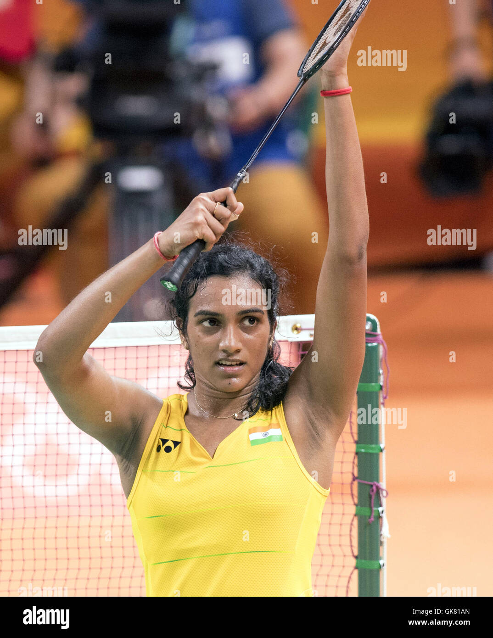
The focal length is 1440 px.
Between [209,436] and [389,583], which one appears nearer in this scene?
[209,436]

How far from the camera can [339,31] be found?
3588 mm

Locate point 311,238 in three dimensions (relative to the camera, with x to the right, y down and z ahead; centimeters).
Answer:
(63, -78, 1397)

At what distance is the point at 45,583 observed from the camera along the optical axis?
21.3 ft

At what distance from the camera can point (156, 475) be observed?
3.66 meters

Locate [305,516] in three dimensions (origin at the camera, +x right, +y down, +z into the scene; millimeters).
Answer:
(146, 483, 3531)

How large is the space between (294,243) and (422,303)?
3.62m

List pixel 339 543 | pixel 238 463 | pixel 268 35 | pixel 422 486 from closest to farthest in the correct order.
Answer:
pixel 238 463
pixel 339 543
pixel 422 486
pixel 268 35

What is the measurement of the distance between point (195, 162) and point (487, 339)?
3622 mm

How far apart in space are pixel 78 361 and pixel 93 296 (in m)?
0.17

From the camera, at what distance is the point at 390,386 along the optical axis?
12945 millimetres

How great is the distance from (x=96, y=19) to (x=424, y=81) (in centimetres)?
732

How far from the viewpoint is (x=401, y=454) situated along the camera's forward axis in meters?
10.4

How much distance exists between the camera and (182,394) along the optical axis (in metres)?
4.04

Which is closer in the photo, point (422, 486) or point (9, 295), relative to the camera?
point (422, 486)

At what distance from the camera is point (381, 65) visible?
18.0 metres

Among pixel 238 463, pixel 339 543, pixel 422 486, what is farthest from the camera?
pixel 422 486

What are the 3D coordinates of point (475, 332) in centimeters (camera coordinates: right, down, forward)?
(245, 15, 1539)

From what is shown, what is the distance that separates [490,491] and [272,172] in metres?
5.31

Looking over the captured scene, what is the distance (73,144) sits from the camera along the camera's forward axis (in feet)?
53.7

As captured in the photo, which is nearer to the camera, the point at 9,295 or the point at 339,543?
the point at 339,543

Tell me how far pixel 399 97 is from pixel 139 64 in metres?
9.59

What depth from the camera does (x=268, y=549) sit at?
347 centimetres
